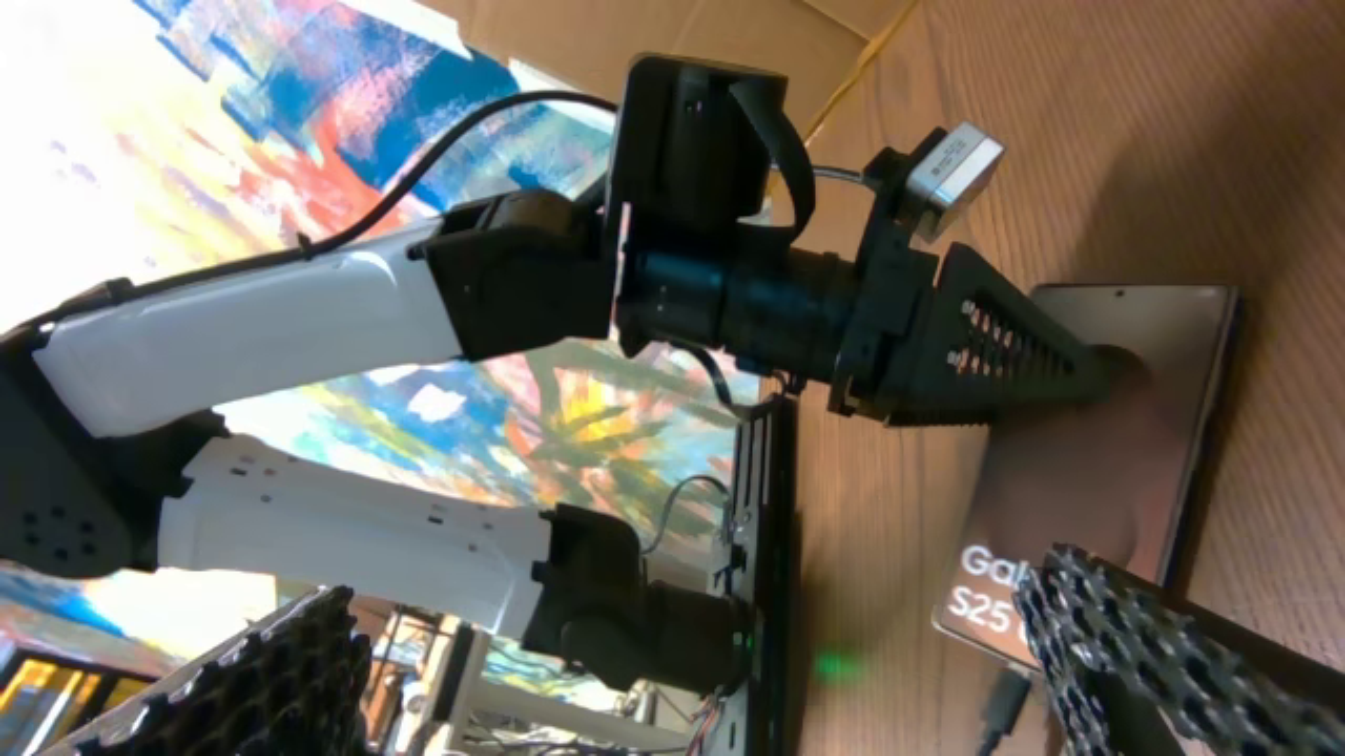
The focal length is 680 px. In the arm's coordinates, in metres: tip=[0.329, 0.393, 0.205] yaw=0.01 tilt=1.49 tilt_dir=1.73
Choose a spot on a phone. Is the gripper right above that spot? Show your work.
Phone: pixel (1089, 465)
Going straight down, the gripper lands: below the picture
Gap right in the picture ≈ -0.003 m
Gap up in the picture ≈ 0.146 m
Picture right, in the arm's axes = (cos(yaw), sin(yaw)) = (cos(0.01), sin(0.01)) = (1.000, 0.010)
Picture up, in the arm's axes = (-sin(yaw), cos(yaw)) = (-0.010, 1.000)
Move = gap right × picture right + gap up × picture up = -0.003 × (1.000, 0.010) + 0.146 × (-0.010, 1.000) = (-0.004, 0.146) m
Target = tip + move = (0.329, 0.393) + (-0.004, 0.146) = (0.325, 0.539) m
Distance to move = √((-0.004)² + 0.146²) = 0.146 m
Lined up (within 0.02 m)? 0.146 ≥ 0.02, so no
